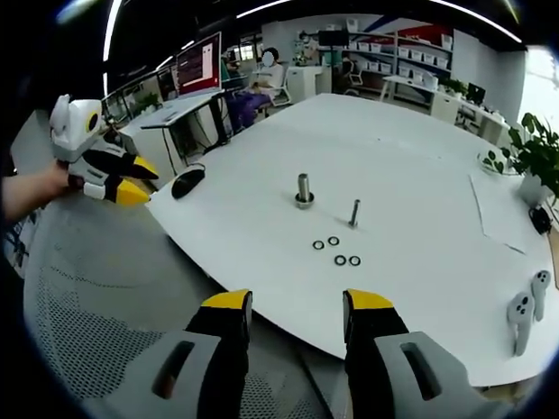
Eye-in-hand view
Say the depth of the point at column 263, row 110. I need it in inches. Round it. 90 inches
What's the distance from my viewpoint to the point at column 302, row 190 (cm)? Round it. 35 centimetres
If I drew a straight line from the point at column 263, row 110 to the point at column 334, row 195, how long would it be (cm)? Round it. 231 centimetres
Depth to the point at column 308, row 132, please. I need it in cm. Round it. 62 centimetres
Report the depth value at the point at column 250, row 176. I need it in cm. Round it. 47 centimetres
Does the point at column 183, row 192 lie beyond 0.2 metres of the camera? Yes
